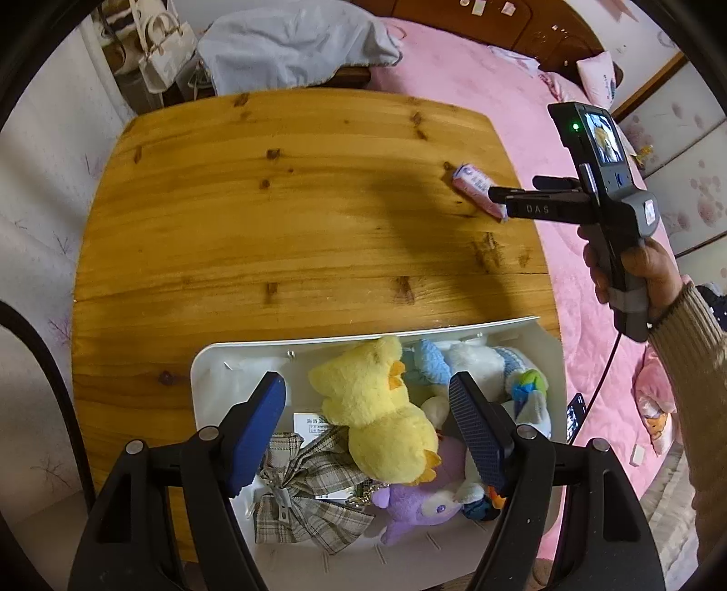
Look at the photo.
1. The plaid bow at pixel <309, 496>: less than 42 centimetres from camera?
Yes
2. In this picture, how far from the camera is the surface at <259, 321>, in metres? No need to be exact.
About 0.25 metres from the camera.
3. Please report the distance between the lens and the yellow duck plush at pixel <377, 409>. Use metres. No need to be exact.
About 0.18 metres from the camera.
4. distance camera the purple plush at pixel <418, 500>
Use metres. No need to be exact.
It's about 0.18 metres away.
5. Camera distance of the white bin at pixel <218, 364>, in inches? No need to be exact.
7 inches.
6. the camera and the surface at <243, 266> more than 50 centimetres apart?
No
